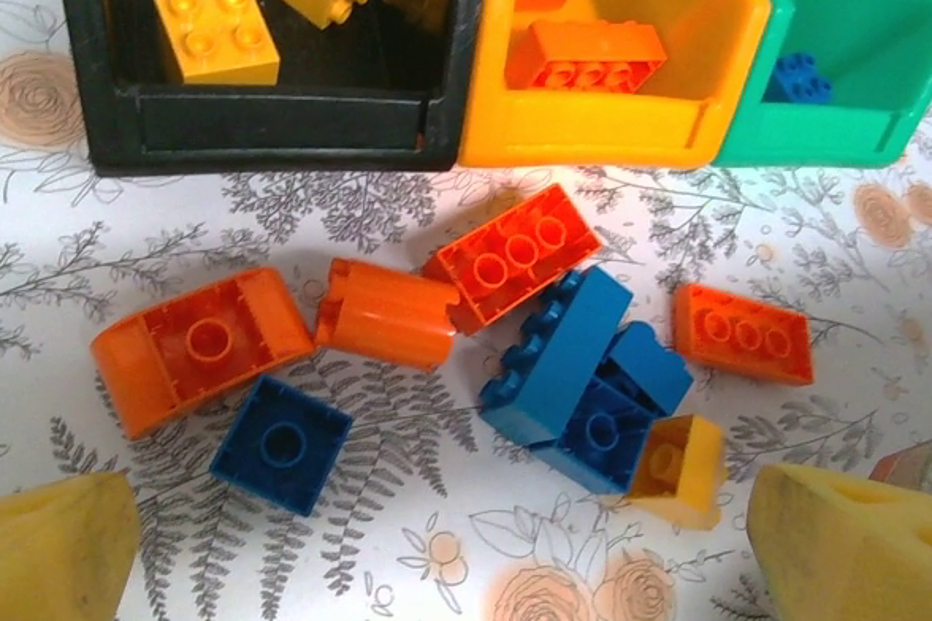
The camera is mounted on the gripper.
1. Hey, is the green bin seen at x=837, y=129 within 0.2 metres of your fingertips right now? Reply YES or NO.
NO
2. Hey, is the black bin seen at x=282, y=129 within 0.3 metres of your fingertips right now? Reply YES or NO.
YES
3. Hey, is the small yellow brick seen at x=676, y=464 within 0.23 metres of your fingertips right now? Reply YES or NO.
YES
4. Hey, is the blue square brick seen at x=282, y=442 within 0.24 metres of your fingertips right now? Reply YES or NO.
YES
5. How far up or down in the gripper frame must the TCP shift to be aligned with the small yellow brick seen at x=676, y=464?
down 0.083 metres
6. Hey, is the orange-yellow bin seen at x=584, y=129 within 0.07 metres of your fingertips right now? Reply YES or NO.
NO
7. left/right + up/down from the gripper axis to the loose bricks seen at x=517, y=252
right 0.031 metres; down 0.025 metres
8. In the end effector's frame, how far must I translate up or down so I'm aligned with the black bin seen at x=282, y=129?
up 0.026 metres
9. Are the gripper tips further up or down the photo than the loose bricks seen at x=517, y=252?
down
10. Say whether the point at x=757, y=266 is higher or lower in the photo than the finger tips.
higher
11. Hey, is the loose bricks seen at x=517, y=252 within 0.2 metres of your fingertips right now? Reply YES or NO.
YES
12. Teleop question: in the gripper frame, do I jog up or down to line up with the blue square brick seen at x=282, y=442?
down
